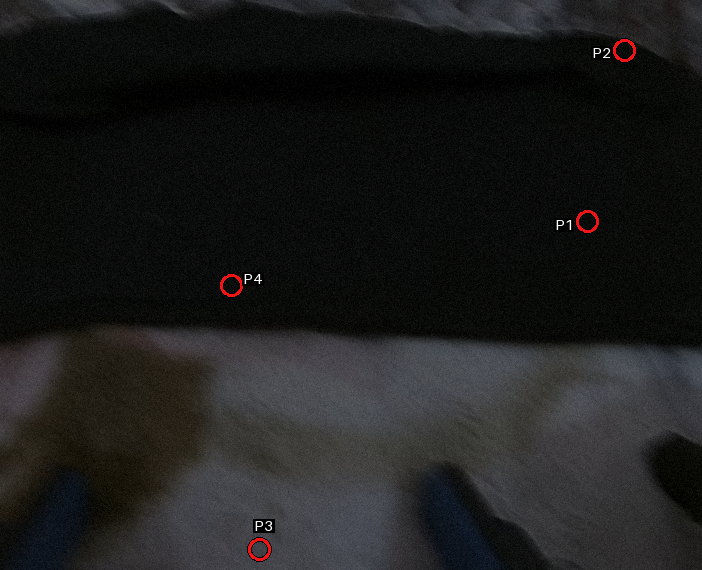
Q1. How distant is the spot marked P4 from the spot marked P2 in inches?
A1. 16.8in.

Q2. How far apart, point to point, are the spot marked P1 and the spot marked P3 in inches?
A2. 6.9in.

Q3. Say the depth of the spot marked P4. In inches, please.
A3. 5.6in.

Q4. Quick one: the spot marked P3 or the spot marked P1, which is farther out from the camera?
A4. The spot marked P1.

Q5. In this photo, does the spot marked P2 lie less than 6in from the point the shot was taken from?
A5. No.

